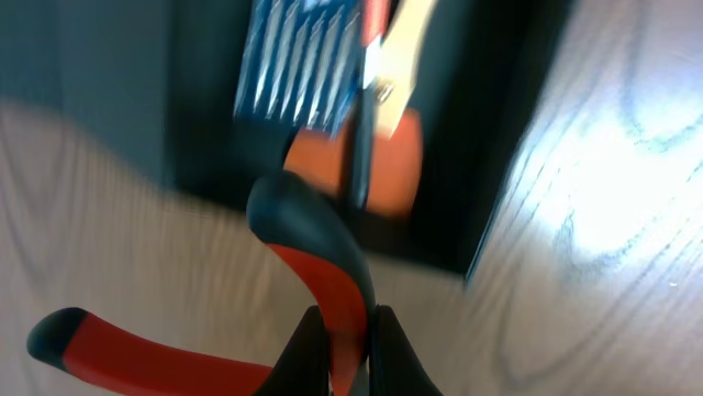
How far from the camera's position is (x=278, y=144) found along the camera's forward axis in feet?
0.856

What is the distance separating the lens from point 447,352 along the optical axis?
0.983ft

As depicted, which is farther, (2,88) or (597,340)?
(2,88)

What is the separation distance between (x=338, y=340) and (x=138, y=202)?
30.0cm

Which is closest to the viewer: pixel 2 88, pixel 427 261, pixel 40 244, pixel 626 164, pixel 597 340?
pixel 427 261

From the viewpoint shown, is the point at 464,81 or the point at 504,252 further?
the point at 504,252

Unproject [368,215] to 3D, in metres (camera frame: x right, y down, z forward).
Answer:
(0.010, 0.012, 0.259)

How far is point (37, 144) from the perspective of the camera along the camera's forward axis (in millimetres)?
316

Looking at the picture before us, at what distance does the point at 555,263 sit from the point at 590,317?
0.053 metres

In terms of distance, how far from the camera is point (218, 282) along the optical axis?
323 mm

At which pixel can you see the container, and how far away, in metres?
(482, 143), 0.244 metres

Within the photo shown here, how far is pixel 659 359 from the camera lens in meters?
0.266

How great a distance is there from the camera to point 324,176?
0.262 m

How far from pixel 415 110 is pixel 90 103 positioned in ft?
0.868

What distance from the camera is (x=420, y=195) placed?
261mm

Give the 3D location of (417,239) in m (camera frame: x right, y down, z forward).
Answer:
(0.043, 0.027, 0.242)

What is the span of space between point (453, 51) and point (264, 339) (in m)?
0.289

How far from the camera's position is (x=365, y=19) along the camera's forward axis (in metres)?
0.218
